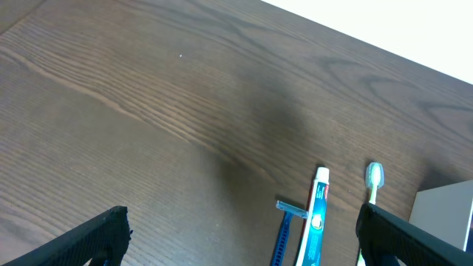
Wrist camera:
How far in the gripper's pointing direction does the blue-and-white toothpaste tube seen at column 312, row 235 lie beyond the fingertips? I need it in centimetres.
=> 14.8 centimetres
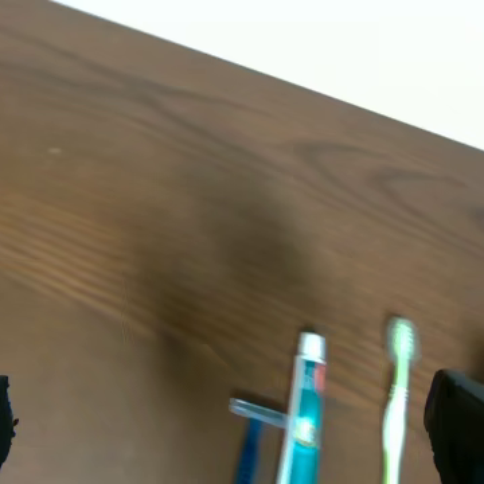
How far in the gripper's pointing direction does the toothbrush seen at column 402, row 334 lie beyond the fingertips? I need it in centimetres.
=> 22.4 centimetres
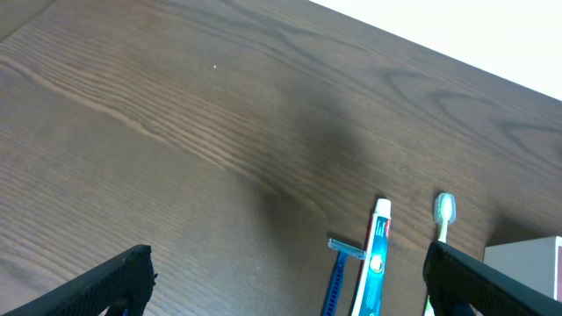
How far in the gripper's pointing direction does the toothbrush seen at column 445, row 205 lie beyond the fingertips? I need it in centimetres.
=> 21.6 centimetres
